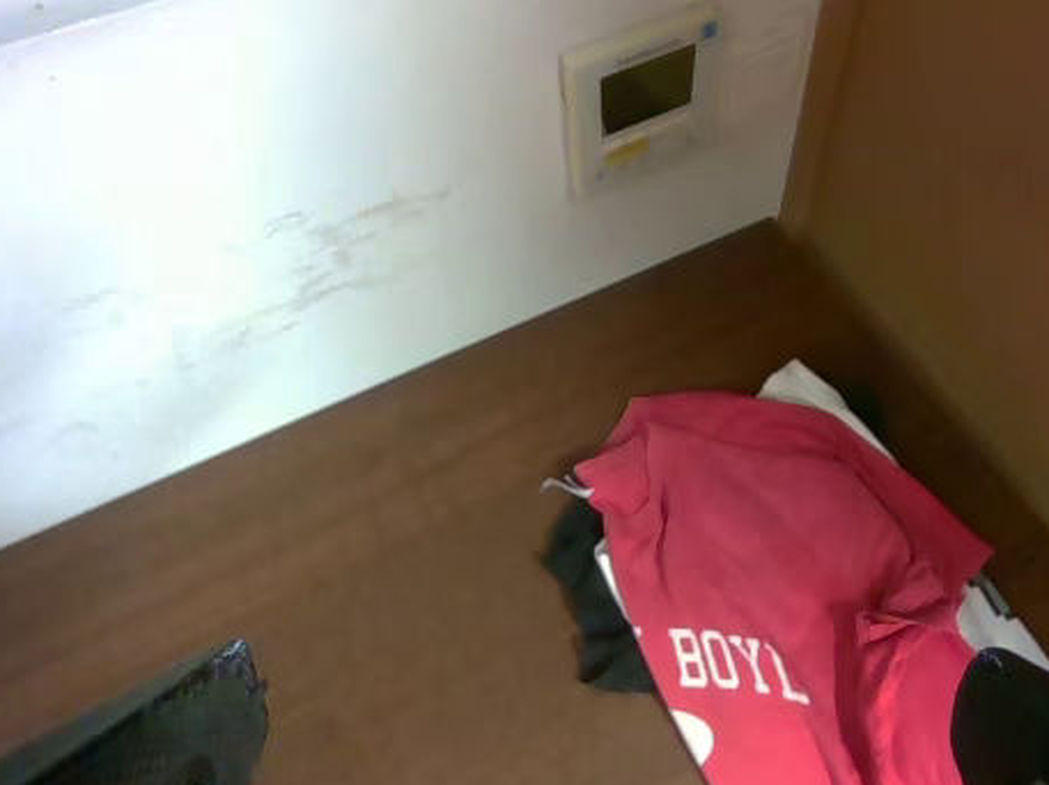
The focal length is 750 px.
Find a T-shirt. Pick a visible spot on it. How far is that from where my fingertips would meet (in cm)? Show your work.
Where the fingertips would meet: pixel (604, 685), depth ≈ 9.5 cm
T-shirt: pixel (793, 561), depth ≈ 57.3 cm
Ahead = object depth − fingertip depth = 57.3 − 9.5 = 47.8 cm
Right of the fingertips ≈ 14.4 cm
Down from the fingertips ≈ 8.0 cm
Straight-line distance = √(ahead² + right² + down²) = √(47.8² + 14.4² + 8.0²) = 50.6 cm
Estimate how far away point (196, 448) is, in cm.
63.4
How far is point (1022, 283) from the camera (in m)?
0.56
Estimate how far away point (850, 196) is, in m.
0.70
